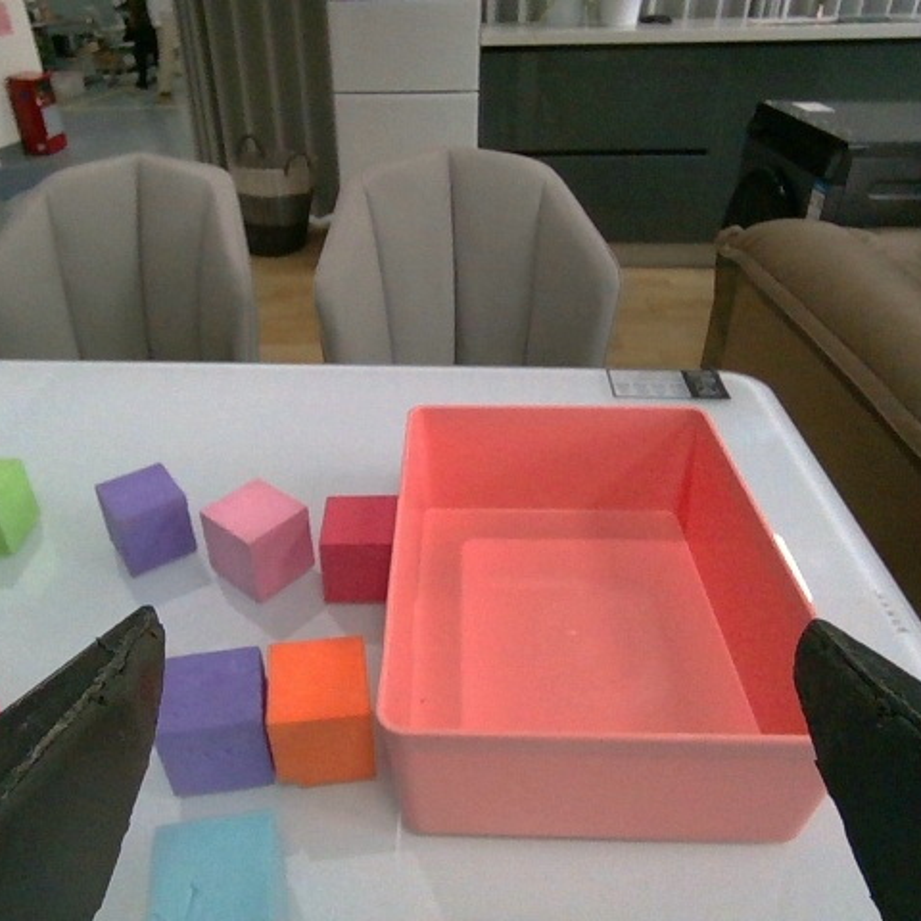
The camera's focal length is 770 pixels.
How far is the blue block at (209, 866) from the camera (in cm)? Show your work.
Actual size ≈ 6.1 cm
Endpoints: (152, 866), (283, 866)
Apparent size = 283 - 152 = 131 px
Distance from the camera = focal length × actual size / apparent size = 770 × 6.1 / 131 = 35.9 cm
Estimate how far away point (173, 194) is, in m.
1.150
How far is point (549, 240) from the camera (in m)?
1.107
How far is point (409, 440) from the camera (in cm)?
58.8
